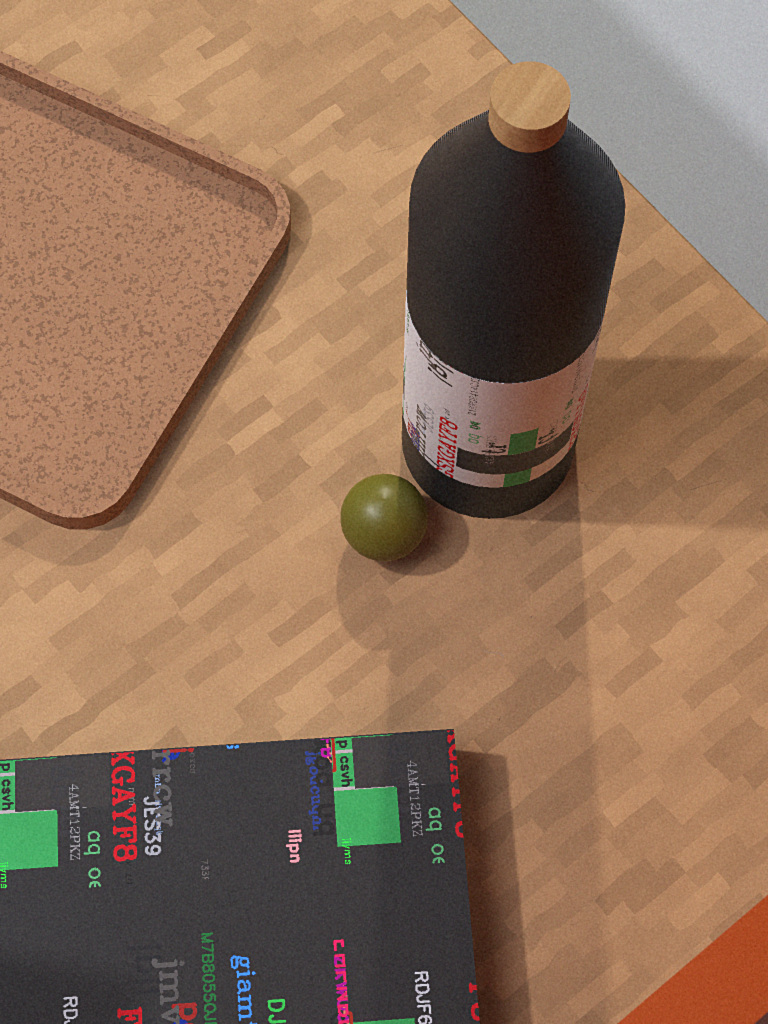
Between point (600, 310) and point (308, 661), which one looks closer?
point (600, 310)

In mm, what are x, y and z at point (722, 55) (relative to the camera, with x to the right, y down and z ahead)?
(324, -436, 2060)

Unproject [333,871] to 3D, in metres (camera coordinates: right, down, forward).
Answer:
(-0.023, 0.162, 0.972)

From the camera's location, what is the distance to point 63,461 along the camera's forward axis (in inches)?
42.62

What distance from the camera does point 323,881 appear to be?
97.0cm

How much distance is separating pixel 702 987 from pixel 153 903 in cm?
50.1

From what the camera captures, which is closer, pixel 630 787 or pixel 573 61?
pixel 630 787

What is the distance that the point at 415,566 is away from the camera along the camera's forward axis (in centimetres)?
106.6

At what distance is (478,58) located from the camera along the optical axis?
117.9 cm

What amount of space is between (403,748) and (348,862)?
0.193 ft

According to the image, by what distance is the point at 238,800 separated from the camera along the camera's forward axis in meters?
0.984

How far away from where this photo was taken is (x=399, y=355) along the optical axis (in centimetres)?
111.0

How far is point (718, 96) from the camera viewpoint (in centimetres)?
204.3

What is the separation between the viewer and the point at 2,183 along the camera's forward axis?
3.752 feet

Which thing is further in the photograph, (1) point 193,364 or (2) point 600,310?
(1) point 193,364

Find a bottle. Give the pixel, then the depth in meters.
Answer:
(506, 297), 0.860 meters

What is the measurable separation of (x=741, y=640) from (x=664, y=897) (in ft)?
0.439

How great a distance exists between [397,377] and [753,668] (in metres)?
0.233
